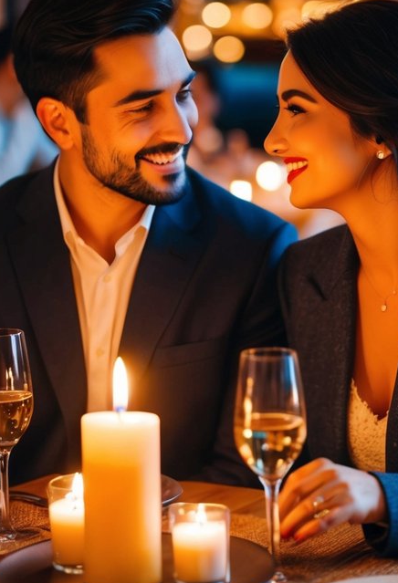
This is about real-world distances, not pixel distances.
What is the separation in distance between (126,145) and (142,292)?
0.24m

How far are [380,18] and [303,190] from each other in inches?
10.9

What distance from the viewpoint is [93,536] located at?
4.53 feet

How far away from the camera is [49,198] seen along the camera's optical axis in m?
2.25

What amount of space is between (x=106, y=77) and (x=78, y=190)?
0.22 metres

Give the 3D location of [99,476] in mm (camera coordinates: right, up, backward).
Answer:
(-99, -184, -1355)

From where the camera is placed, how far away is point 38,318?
2135mm

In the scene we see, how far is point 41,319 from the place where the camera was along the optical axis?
213 centimetres

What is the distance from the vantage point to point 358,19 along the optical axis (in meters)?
1.96

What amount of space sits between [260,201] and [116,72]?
2.03 meters

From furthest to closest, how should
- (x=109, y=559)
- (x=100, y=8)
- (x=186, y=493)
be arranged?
(x=100, y=8) > (x=186, y=493) > (x=109, y=559)

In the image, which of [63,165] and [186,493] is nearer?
[186,493]

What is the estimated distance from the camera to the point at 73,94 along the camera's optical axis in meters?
2.24

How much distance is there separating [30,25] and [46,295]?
1.52ft

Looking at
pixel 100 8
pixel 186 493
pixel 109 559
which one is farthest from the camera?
pixel 100 8

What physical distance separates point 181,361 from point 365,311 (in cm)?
30

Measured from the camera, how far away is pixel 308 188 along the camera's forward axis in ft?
6.55

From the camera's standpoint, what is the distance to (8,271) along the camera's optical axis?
2.18m

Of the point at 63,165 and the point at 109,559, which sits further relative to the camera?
the point at 63,165

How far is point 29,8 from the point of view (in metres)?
2.24

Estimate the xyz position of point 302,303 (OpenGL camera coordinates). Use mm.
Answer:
(159, -18, -2069)

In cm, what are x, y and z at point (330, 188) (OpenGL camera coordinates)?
(20, 15, -199)
